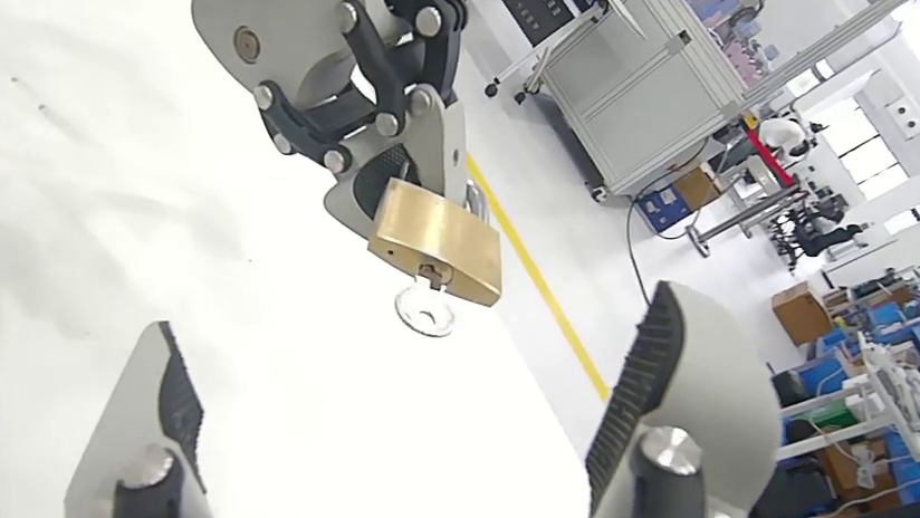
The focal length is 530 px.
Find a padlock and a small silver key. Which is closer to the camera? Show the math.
Padlock: pixel (439, 252), depth ≈ 16.8 cm
Small silver key: pixel (429, 309), depth ≈ 47.8 cm
Depths: 16.8 < 47.8
Closer to the camera: padlock
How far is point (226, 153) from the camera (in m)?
0.411
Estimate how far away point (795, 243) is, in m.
6.054
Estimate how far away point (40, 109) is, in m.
0.331
